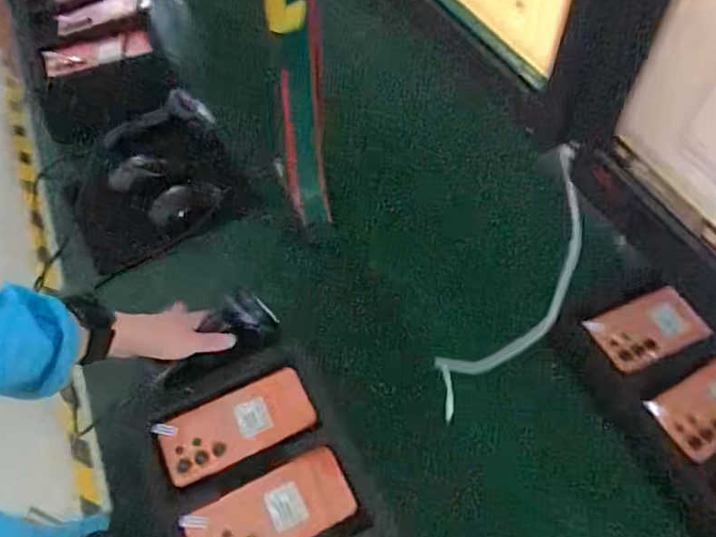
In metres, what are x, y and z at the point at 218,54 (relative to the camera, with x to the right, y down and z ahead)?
(-0.230, -0.352, 0.913)

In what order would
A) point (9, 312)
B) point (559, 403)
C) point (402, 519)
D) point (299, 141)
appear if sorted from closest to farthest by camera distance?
point (9, 312) → point (402, 519) → point (559, 403) → point (299, 141)

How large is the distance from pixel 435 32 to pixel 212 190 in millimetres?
454

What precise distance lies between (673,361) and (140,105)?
0.846 metres

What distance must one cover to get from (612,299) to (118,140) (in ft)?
2.512

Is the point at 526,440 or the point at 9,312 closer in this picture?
the point at 9,312

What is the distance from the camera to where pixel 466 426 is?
0.628 metres

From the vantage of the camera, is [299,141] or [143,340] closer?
[143,340]

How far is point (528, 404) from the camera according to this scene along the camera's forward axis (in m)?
0.643

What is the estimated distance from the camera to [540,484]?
59.6 centimetres

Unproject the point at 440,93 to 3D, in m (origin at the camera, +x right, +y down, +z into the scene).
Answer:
(0.084, -0.179, 0.578)

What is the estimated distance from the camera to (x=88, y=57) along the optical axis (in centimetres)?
89.5

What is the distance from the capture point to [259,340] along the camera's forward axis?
66.7 cm

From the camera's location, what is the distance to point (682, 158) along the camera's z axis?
0.775 ft

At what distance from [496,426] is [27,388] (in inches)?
18.76

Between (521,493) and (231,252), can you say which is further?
(231,252)

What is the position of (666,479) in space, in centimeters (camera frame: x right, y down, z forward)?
(33.5, 22.9, 61.7)

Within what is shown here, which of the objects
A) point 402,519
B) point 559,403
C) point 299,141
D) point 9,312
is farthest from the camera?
point 299,141

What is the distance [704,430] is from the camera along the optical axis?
2.103 ft

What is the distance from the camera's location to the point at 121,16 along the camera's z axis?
0.961 meters

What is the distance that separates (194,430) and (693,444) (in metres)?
0.561

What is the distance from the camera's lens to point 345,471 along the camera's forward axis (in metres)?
0.602
